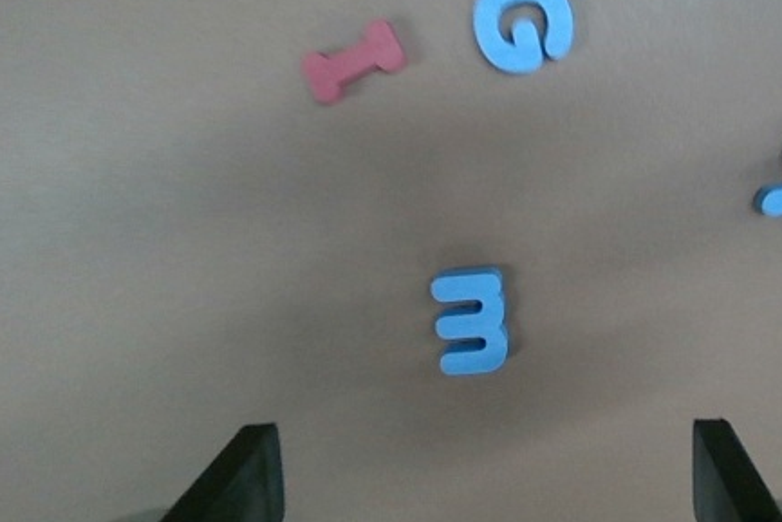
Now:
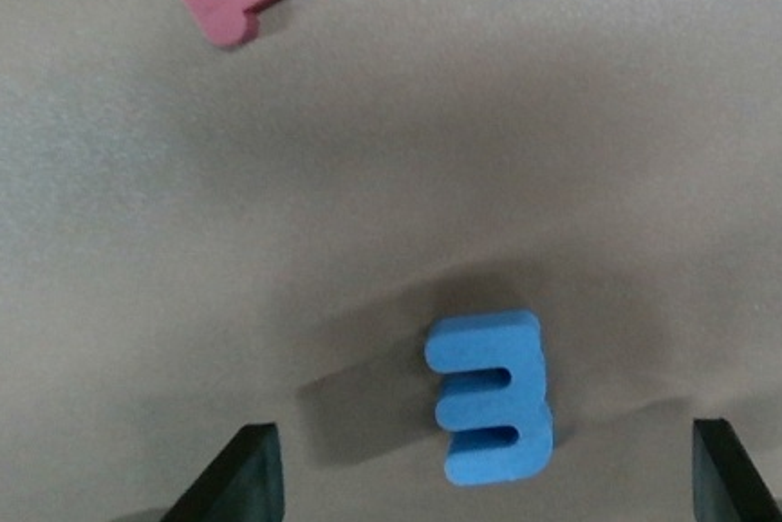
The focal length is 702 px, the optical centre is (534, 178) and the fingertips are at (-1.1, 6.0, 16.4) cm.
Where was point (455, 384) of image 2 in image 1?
[448, 310]
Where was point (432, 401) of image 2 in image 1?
[434, 319]
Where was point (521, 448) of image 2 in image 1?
[487, 352]
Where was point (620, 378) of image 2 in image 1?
[548, 310]
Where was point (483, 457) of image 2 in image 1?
[463, 357]
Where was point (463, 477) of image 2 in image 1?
[450, 370]
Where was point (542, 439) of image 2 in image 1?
[500, 347]
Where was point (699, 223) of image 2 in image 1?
[599, 217]
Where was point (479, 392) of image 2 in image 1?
[463, 315]
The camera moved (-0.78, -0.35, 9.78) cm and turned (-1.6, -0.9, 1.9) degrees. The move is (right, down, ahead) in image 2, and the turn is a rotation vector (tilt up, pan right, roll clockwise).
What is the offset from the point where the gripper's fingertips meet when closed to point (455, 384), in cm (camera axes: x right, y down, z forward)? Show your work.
Same point in image 1: (448, 310)
Lens distortion: small
Without the rotation = (448, 310) rotated by (1.6, 0.9, -1.9) degrees = (464, 292)
Disparity in y = 292 − 384 = -92 px
Pixels from centre = 292 − 178 = 114 px
Depth = (focal length × move down − pixels from centre × move ahead) ÷ disparity = (702 × (-0.35) − 114 × 9.78) ÷ (-92) = (-245.7 − 1114.92) ÷ (-92) = -1360.62 ÷ (-92) = 14.8 cm
Right of the camera = (x − centre x) × depth ÷ focal length = (455 − 534) × 14.8 ÷ 702 = -1.7 cm
Down from the camera = (y − centre y) × depth ÷ focal length = (384 − 178) × 14.8 ÷ 702 = 4.3 cm
Offset = (right, down, depth) − fingertips = (-1.7, 4.3, 14.8) − (-1.1, 6.0, 16.4) = (-0.6, -1.7, -1.6) cm
Between the fingers? maybe
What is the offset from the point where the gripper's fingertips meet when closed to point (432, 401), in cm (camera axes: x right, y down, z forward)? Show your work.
Same point in image 1: (434, 319)
Lens distortion: small
Without the rotation = (434, 319) rotated by (1.6, 0.9, -1.9) degrees = (450, 301)
Disparity in y = 301 − 401 = -100 px
Pixels from centre = 301 − 178 = 123 px
Depth = (focal length × move down − pixels from centre × move ahead) ÷ disparity = (702 × (-0.35) − 123 × 9.78) ÷ (-100) = (-245.7 − 1202.94) ÷ (-100) = -1448.64 ÷ (-100) = 14.5 cm
Right of the camera = (x − centre x) × depth ÷ focal length = (432 − 534) × 14.5 ÷ 702 = -2.1 cm
Down from the camera = (y − centre y) × depth ÷ focal length = (401 − 178) × 14.5 ÷ 702 = 4.6 cm
Offset = (right, down, depth) − fingertips = (-2.1, 4.6, 14.5) − (-1.1, 6.0, 16.4) = (-1.0, -1.4, -1.9) cm
Between the fingers? maybe
